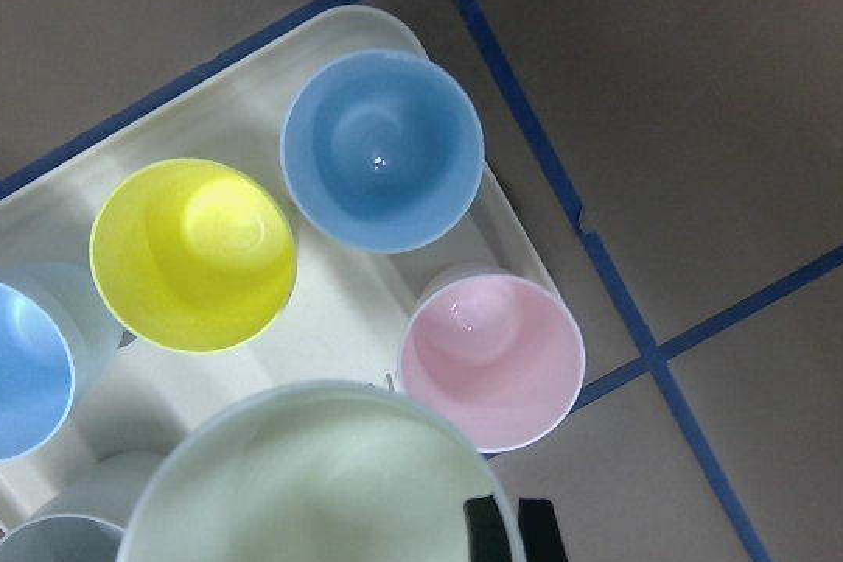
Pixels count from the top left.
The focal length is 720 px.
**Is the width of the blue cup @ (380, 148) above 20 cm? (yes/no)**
no

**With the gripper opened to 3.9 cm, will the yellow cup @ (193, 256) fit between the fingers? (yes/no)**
no

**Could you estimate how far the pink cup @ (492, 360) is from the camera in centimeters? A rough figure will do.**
approx. 36 cm

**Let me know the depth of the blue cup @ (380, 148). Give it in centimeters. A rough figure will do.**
approx. 35 cm

